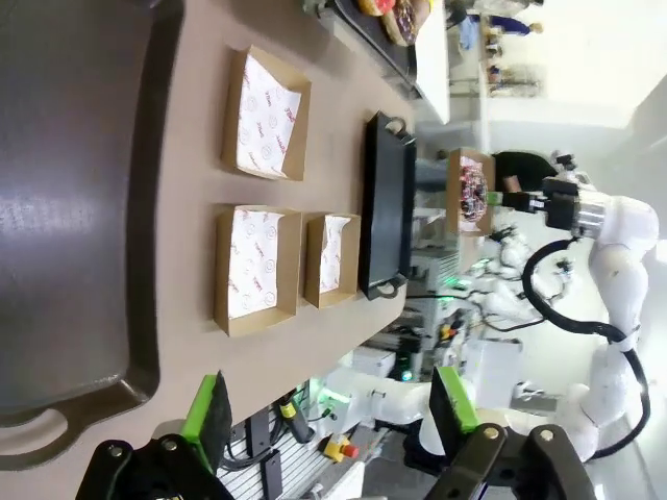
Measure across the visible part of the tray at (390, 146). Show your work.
True span ≈ 40.8 cm
Edge pixels: (383, 295), (392, 118)
Span in pixels = sqrt((392 - 383)^2 + (295 - 118)^2) = 177 px
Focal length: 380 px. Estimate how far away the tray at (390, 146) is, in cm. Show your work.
Distance = focal length * true span / span in pixels = 380 * 40.8 / 177 = 87.6 cm
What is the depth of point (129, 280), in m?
0.299
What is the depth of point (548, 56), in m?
3.384
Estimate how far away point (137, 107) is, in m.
0.282
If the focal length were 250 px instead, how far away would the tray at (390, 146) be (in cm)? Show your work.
Distance = focal length * true span / span in pixels = 250 * 40.8 / 177 = 57.6 cm
